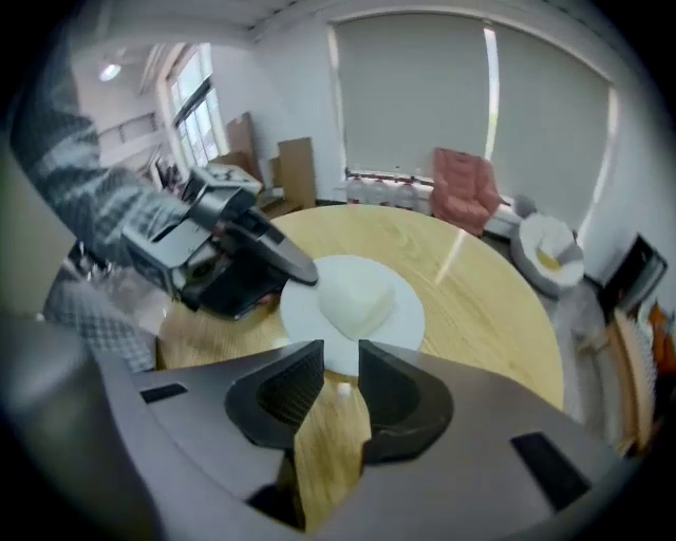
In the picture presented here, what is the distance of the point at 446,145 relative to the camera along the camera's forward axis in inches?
50.77

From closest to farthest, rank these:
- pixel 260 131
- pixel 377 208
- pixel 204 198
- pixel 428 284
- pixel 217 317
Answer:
pixel 204 198 < pixel 217 317 < pixel 428 284 < pixel 377 208 < pixel 260 131

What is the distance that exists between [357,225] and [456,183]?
1680 millimetres

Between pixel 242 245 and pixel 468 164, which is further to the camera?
pixel 468 164

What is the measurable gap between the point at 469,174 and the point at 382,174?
3.191 feet

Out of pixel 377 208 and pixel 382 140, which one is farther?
pixel 382 140

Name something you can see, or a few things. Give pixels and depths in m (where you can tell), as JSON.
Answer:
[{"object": "plate", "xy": [400, 319]}, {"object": "pink armchair", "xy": [464, 184], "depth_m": 1.265}, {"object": "food", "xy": [354, 297]}]

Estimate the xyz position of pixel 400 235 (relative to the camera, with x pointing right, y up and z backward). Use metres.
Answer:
(0.121, 0.056, -0.293)

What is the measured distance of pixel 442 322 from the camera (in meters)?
0.154

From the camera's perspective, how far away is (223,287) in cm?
15.0

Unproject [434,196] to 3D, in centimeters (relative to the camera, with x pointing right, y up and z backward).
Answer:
(88.8, 62.8, -127.7)

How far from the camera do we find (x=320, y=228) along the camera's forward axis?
12.32 inches

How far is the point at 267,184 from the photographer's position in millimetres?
2286

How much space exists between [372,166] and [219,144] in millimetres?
3635

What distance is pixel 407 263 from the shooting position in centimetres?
23.0

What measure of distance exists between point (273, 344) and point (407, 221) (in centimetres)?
34.4

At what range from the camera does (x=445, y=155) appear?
1.278 meters

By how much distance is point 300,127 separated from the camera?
1700 mm
